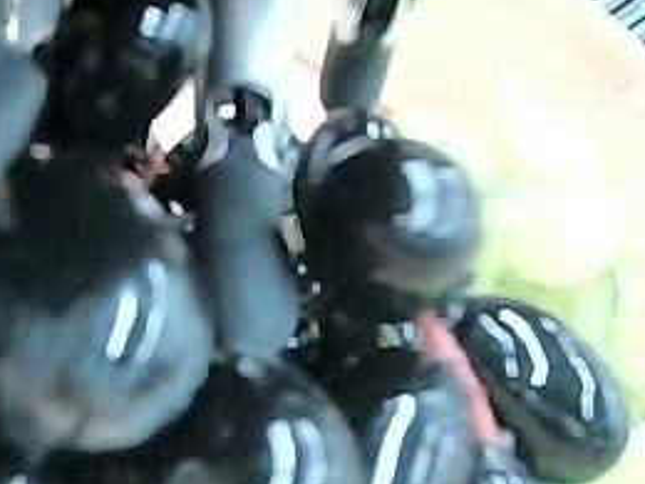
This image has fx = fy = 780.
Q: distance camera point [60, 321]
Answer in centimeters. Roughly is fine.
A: roughly 7 cm
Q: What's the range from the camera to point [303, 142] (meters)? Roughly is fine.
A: roughly 0.12 m
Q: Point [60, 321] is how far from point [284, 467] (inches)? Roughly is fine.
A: roughly 1 in
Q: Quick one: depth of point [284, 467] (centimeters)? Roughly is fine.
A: roughly 7 cm
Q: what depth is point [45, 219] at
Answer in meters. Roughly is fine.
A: roughly 0.07 m
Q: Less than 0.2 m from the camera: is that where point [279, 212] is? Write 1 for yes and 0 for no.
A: 1
